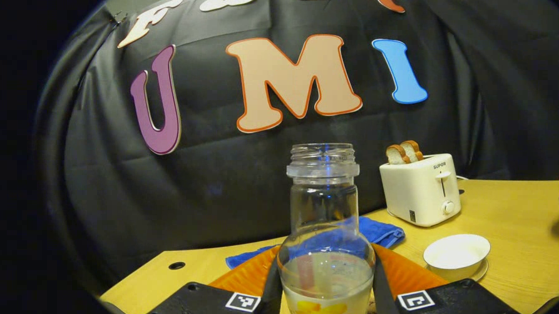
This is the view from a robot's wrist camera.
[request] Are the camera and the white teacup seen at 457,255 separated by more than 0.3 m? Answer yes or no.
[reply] No.
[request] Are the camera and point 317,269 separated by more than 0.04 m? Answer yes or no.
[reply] Yes.
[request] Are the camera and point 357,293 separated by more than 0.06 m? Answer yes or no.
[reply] Yes.
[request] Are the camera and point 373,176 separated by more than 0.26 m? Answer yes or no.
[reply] Yes.
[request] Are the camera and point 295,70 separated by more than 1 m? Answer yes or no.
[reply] No.
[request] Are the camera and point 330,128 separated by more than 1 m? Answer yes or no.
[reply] No.
